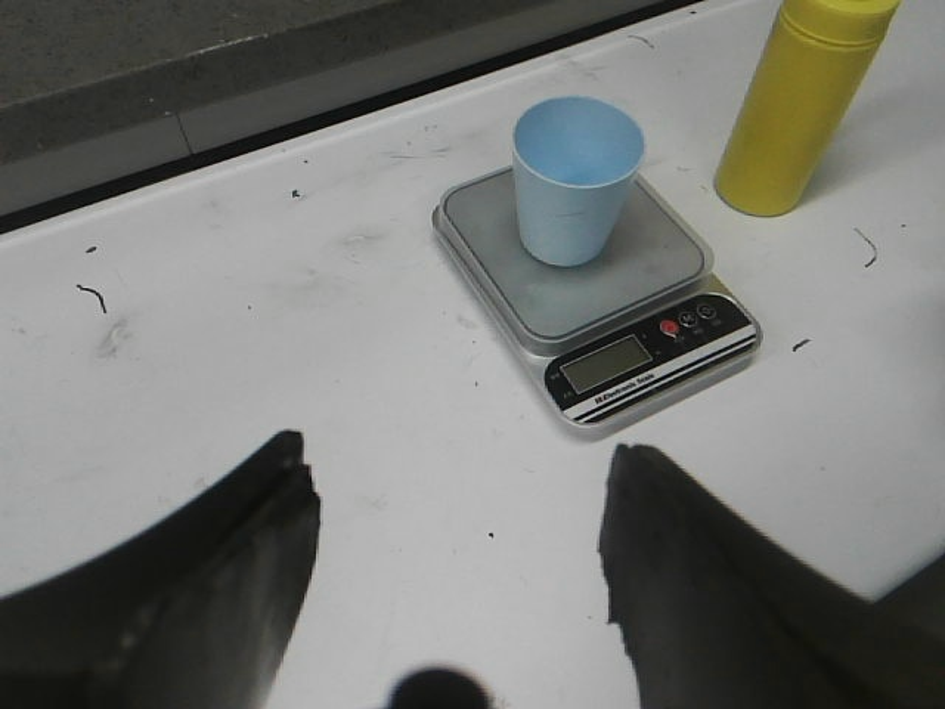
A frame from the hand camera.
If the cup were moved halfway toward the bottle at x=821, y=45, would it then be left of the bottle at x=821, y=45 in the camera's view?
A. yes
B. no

A.

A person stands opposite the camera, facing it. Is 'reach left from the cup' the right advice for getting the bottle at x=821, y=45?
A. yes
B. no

A.

